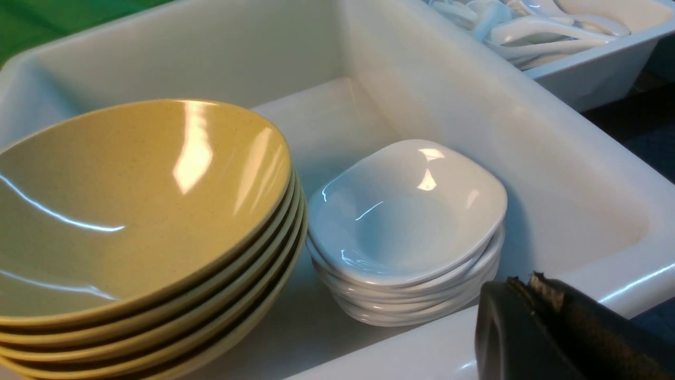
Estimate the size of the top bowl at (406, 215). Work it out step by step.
Real span ≈ 12.5 cm
Edge pixels: (325, 259), (487, 171)
Apparent span = √((487 - 325)² + (259 - 171)²) = 184 px
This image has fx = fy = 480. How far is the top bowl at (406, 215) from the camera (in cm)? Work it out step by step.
Distance from the camera = focal length × real span / apparent span = 480 × 12.5 / 184 = 32.6 cm
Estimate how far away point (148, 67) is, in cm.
54.7
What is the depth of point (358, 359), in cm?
17.2
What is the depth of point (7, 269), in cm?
28.1
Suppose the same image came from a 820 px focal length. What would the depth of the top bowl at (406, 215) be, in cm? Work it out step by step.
Distance from the camera = focal length × real span / apparent span = 820 × 12.5 / 184 = 55.7 cm
